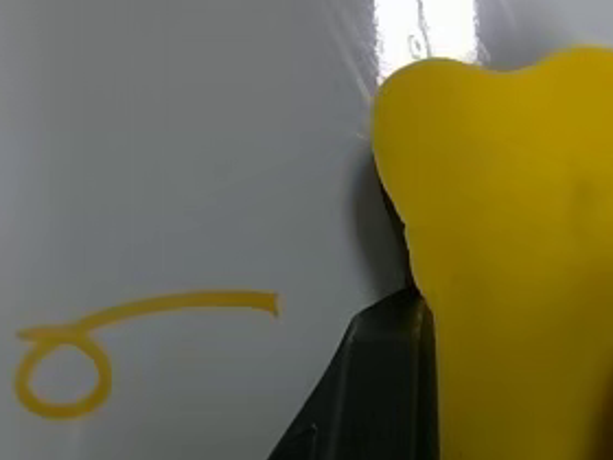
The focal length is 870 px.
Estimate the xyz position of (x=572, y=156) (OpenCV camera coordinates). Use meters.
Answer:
(0.028, -0.008, 0.088)

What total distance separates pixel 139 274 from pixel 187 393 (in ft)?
0.055

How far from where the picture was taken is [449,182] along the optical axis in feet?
0.294

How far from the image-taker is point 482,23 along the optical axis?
0.390ft

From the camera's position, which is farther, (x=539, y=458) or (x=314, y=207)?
(x=314, y=207)

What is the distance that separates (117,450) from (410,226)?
53 mm

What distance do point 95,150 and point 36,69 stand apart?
1.3cm

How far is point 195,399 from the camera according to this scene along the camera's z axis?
117 millimetres

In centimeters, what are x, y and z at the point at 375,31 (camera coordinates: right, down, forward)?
(1.0, -2.7, 11.9)

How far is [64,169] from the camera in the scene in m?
0.119

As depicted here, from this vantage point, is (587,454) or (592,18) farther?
(592,18)

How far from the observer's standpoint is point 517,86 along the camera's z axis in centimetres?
9.0

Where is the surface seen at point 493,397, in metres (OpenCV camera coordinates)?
(0.019, 0.017, 0.087)

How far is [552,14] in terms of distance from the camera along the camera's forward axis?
0.389ft

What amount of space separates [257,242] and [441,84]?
0.038 meters

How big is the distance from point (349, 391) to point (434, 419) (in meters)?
0.010

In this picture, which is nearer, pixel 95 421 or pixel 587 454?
pixel 587 454

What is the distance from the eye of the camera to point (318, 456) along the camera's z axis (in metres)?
0.069

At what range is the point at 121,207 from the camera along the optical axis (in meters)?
0.118

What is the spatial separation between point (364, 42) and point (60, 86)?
0.040 metres

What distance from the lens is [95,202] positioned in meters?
0.119
